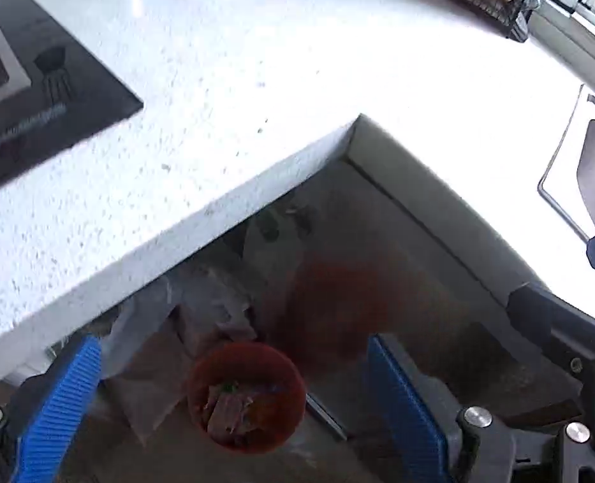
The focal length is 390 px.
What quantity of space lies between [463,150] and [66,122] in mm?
301

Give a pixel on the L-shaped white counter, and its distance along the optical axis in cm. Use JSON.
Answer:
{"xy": [225, 70], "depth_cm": 28.7}

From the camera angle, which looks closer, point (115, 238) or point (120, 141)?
point (115, 238)

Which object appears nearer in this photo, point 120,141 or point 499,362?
point 120,141

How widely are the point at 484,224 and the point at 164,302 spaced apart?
34.3 cm

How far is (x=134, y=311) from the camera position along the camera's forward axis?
0.431m

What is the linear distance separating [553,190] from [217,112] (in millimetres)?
290

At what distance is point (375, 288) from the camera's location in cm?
42.6

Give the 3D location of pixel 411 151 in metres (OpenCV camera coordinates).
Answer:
(0.086, -0.065, 0.275)

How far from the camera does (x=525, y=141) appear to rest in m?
0.323

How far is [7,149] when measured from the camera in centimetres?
20.1

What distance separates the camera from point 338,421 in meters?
0.797

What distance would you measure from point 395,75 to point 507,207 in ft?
0.516

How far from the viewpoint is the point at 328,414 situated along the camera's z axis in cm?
81.5

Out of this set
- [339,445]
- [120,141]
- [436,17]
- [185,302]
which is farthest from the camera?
[339,445]

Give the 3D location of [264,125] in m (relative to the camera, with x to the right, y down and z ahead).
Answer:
(-0.021, -0.080, 0.259)

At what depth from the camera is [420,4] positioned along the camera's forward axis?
1.517ft

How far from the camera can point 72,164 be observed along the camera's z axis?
21.2 cm

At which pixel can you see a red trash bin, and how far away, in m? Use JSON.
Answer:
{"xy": [247, 398], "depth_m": 0.798}
